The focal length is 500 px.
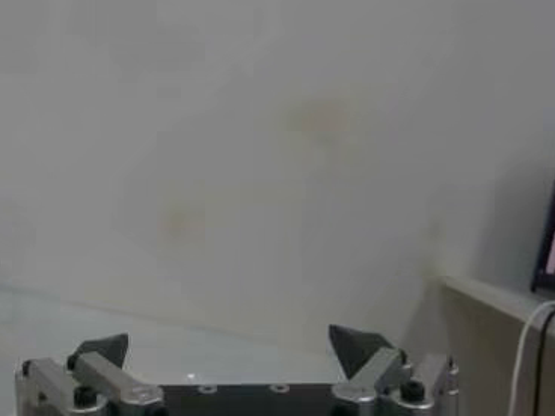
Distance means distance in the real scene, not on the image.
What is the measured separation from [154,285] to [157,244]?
0.187 ft

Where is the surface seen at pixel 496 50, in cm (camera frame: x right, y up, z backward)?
(31.1, 22.6, -76.9)

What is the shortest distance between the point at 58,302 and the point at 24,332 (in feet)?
0.379

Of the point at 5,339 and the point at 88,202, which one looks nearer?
the point at 5,339

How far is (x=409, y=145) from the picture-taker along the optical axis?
750mm

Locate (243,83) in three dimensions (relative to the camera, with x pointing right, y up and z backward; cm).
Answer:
(-4.8, 16.7, -67.5)

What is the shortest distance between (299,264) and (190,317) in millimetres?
172

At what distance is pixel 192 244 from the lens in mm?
677

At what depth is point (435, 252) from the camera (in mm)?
778

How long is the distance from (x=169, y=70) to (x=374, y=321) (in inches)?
18.40

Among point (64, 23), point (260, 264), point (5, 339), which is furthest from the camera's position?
point (260, 264)

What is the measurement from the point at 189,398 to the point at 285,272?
0.561 metres

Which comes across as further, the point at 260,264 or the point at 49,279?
the point at 260,264

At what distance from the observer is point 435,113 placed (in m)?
0.755

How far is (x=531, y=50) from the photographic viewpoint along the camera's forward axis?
2.576 ft

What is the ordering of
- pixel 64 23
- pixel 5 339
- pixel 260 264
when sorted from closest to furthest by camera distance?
1. pixel 5 339
2. pixel 64 23
3. pixel 260 264

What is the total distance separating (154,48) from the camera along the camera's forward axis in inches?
25.16

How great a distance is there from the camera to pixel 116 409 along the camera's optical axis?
0.476ft

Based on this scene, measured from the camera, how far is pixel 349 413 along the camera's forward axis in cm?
15.2

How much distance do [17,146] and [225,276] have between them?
0.328 m

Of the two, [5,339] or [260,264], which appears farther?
[260,264]

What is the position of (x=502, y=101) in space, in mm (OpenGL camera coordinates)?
(325, 155, -782)

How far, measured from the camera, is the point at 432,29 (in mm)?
739
